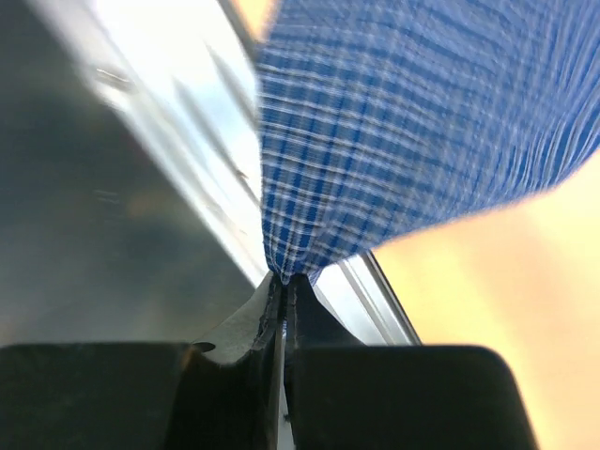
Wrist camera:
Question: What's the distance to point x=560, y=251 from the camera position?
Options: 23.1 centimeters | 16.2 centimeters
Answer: 23.1 centimeters

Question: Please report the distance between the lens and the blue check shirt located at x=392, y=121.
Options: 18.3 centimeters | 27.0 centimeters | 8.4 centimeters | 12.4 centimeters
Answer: 18.3 centimeters

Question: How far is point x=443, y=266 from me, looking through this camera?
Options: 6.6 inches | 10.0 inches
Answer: 10.0 inches

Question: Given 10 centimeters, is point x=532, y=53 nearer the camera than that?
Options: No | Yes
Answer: No

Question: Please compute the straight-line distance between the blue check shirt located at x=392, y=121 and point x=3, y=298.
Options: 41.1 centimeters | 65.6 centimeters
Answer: 41.1 centimeters

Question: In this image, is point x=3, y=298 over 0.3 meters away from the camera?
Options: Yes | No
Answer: Yes

